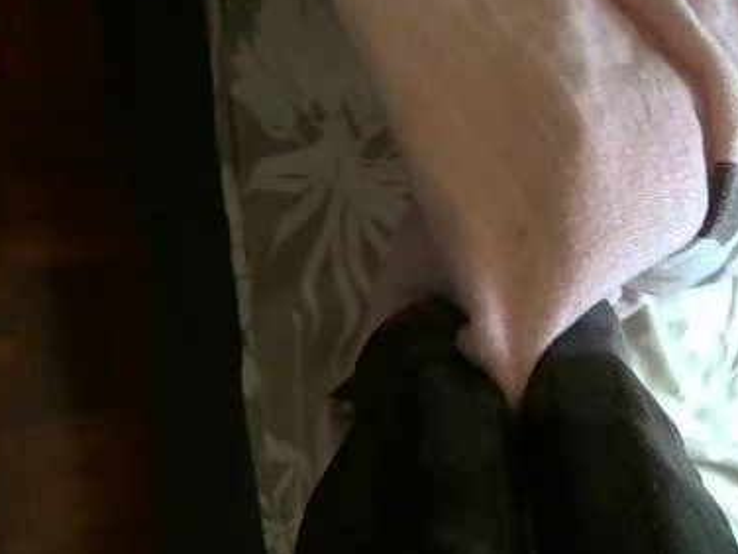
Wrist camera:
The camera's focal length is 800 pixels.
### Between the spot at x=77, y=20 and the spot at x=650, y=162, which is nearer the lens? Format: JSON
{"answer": "spot at x=650, y=162"}

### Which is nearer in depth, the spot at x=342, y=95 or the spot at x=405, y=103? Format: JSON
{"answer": "spot at x=405, y=103"}

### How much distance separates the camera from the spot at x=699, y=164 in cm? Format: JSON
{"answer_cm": 8.4}

